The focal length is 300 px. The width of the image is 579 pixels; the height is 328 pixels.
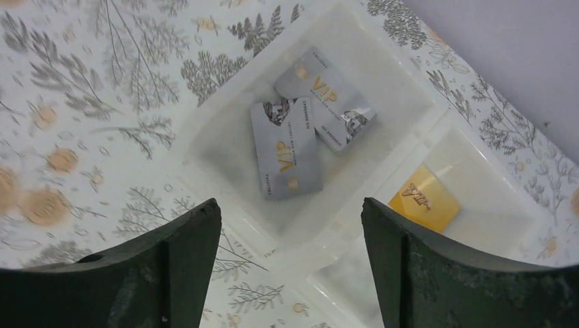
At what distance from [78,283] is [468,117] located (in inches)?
13.74

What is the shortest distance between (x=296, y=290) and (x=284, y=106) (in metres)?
0.17

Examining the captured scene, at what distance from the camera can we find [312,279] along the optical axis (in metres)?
0.27

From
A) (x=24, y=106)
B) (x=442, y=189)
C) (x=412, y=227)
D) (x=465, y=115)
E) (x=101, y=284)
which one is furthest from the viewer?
(x=465, y=115)

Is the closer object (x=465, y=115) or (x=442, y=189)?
(x=442, y=189)

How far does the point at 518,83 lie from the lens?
30.6 centimetres

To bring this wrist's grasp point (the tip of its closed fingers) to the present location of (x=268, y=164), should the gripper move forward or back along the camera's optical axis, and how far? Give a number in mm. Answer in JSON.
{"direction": "forward", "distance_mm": 112}

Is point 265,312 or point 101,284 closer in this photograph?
point 101,284

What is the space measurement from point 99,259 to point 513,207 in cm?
28.7

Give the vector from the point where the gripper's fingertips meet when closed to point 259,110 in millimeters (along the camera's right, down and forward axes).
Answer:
(-28, -69, 112)

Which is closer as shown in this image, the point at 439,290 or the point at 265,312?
the point at 439,290

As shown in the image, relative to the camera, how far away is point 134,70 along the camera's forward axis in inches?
9.74

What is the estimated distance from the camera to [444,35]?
0.31m

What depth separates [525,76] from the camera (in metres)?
0.29

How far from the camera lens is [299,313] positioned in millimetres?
266

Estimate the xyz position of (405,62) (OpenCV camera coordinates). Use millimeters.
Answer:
(82, -76, 213)

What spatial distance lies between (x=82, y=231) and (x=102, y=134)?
8.0cm

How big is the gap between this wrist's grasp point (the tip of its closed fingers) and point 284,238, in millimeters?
124

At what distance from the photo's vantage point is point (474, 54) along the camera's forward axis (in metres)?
0.31

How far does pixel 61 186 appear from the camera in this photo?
233 mm

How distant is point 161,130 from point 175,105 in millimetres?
24

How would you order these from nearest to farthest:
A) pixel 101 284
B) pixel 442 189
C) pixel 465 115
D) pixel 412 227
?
pixel 101 284
pixel 412 227
pixel 442 189
pixel 465 115

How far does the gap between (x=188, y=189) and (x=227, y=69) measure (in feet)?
0.36

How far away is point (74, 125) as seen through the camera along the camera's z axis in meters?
0.24

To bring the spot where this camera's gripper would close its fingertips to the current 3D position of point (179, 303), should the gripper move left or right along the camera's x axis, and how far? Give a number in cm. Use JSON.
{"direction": "left", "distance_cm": 3.6}

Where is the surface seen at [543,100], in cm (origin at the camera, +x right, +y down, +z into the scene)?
(26.3, -7.0, 30.5)

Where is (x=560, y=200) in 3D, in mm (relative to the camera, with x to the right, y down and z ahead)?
(302, 37, 329)
